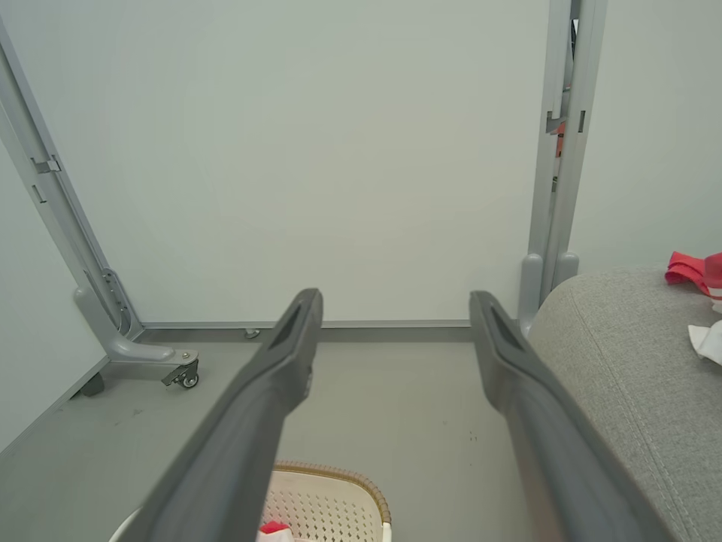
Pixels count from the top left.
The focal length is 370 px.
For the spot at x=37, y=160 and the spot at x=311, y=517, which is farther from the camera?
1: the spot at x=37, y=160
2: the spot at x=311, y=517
1: the spot at x=37, y=160
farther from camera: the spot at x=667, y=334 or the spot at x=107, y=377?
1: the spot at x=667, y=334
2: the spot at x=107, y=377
2: the spot at x=107, y=377
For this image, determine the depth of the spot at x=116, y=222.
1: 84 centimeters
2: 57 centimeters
1: 84 centimeters
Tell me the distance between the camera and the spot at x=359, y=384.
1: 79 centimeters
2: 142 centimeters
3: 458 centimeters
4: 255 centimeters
1: 79 centimeters
